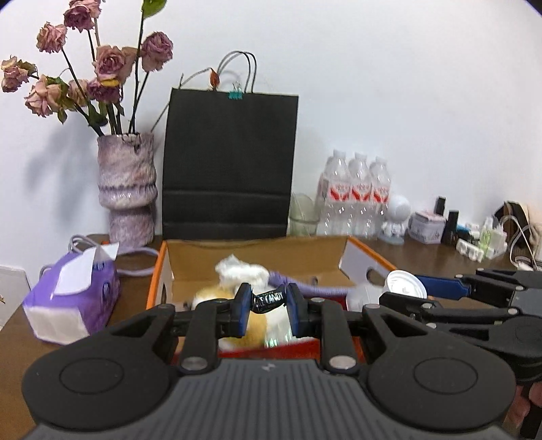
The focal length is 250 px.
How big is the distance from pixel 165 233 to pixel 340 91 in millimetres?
524

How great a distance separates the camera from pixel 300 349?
20.2 centimetres

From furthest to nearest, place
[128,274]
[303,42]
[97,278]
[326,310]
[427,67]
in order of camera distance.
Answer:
1. [427,67]
2. [303,42]
3. [128,274]
4. [97,278]
5. [326,310]

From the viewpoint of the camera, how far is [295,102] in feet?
1.417

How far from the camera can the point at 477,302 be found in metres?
0.361

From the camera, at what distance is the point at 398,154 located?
24.87 inches

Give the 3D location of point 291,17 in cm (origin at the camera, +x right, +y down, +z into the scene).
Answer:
(5.4, -51.5, 45.6)

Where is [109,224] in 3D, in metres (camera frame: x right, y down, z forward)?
(-0.341, -0.006, 0.467)

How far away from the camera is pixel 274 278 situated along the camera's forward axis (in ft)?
1.010

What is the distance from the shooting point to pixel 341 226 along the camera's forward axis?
2.071 feet

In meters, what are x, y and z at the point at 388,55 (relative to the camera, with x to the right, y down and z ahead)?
(0.332, -0.478, 0.524)

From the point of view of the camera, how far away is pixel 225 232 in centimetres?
49.6

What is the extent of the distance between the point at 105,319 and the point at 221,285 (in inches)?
6.44

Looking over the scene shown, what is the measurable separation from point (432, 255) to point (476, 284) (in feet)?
1.591

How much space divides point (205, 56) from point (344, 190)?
45.3cm

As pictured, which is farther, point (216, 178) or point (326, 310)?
point (216, 178)

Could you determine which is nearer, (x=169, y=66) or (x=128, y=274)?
(x=128, y=274)

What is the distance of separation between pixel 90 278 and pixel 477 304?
618mm

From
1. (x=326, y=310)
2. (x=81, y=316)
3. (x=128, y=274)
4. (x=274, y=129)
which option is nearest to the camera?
(x=326, y=310)

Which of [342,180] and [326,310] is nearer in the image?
[326,310]

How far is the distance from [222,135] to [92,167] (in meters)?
0.352

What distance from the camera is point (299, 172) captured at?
60.4cm

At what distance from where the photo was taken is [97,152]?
19.36 inches
